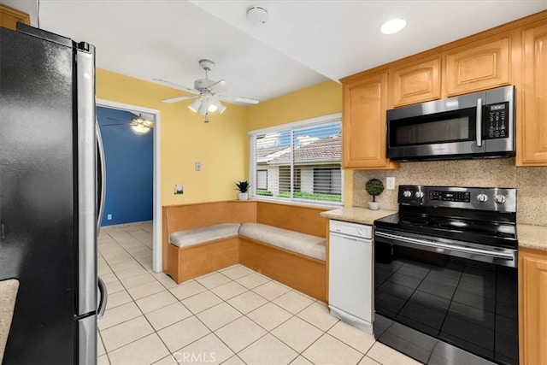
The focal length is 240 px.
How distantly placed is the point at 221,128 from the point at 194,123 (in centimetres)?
50

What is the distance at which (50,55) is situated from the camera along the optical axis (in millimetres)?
781

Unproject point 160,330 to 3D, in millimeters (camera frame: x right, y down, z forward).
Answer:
(-989, 1292, 2064)

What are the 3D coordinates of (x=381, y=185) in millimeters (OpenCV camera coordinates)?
(1148, 36, 2510)

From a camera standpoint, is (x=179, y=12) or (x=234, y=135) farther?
(x=234, y=135)

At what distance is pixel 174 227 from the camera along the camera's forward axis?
3307 millimetres

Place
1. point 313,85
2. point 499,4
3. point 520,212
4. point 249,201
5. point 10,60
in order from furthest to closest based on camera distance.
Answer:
point 249,201 → point 313,85 → point 520,212 → point 499,4 → point 10,60

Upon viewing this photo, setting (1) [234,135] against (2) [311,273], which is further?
(1) [234,135]

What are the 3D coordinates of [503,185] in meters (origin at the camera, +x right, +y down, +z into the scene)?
(1.82, 0.02, 1.87)

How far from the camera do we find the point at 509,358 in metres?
1.43

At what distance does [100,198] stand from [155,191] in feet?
8.27

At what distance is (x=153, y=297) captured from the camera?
2.62 meters

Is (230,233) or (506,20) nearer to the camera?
(506,20)

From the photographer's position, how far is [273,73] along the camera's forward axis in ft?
9.71

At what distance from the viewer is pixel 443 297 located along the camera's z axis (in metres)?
1.62

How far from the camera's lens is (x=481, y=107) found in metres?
1.73

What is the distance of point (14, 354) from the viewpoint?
2.39 ft

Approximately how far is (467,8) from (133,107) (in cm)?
342

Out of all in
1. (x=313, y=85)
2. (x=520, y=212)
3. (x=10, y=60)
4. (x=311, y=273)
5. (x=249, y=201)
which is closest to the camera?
(x=10, y=60)

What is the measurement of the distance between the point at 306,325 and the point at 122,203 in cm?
544

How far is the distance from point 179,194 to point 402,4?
3.26 m

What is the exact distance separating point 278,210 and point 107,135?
180 inches

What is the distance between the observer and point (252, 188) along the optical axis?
4.34 metres
